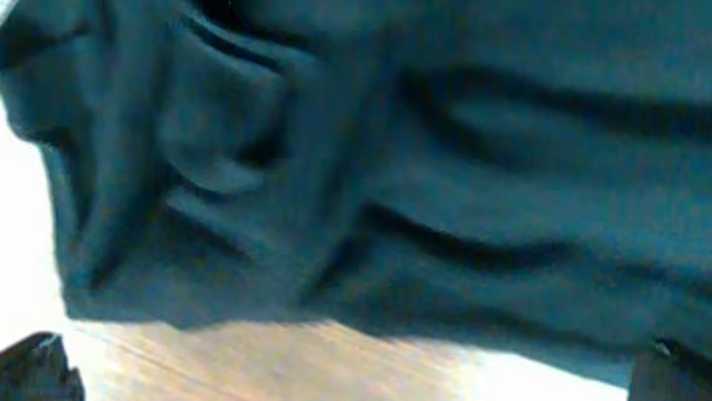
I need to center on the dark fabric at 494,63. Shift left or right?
Right
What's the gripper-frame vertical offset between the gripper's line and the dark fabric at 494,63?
Up by 1.4 centimetres
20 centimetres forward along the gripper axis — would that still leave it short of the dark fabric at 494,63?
No
